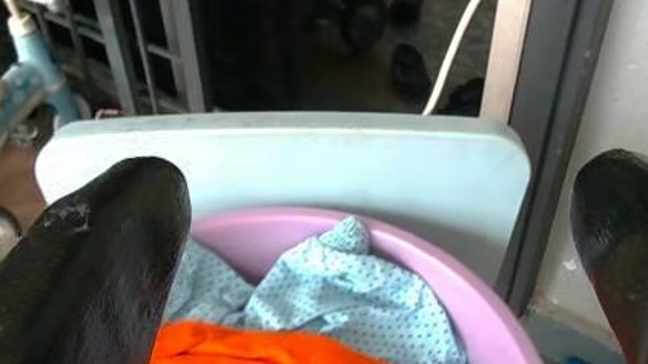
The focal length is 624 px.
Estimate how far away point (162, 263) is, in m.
0.092
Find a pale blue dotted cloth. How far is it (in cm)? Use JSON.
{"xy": [332, 287], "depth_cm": 45.0}
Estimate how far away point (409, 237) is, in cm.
44.7
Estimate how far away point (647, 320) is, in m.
0.081
